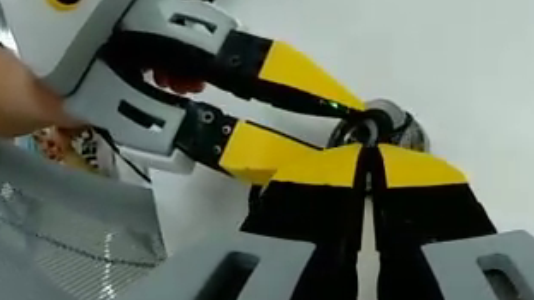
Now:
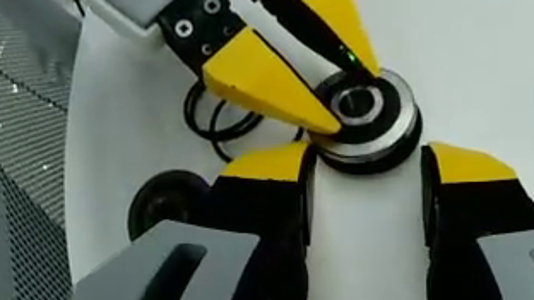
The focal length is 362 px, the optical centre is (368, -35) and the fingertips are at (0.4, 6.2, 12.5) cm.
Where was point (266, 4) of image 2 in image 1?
[258, 97]
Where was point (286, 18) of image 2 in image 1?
[276, 100]
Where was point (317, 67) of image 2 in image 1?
[321, 127]
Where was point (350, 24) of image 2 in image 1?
[320, 81]
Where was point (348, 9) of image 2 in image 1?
[312, 70]
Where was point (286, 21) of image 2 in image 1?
[278, 102]
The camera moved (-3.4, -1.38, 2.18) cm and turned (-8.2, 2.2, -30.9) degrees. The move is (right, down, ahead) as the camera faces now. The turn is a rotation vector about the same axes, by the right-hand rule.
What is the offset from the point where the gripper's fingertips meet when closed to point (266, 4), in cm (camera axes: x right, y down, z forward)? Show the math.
In image 1: (258, 97)
Lens distortion: too large to triangulate
Depth ≈ 13.7 cm
Right of the camera = (x - centre x) * depth / focal length = (266 - 368) * 13.7 / 362 = -3.9 cm
Down from the camera = (y - centre y) * depth / focal length = (4 - (-35)) * 13.7 / 362 = 1.5 cm
Offset = (right, down, depth) - fingertips = (-3.9, 1.5, 13.7) - (0.4, 6.2, 12.5) = (-4.3, -4.7, 1.2) cm
Would closing now pinch that exact spot? no
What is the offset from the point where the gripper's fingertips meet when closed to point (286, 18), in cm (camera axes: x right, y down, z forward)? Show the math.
In image 1: (276, 100)
Lens distortion: too large to triangulate
Depth ≈ 13.6 cm
Right of the camera = (x - centre x) * depth / focal length = (286 - 368) * 13.6 / 362 = -3.1 cm
Down from the camera = (y - centre y) * depth / focal length = (18 - (-35)) * 13.6 / 362 = 2.0 cm
Offset = (right, down, depth) - fingertips = (-3.1, 2.0, 13.6) - (0.4, 6.2, 12.5) = (-3.5, -4.2, 1.1) cm
Would closing now pinch that exact spot? no
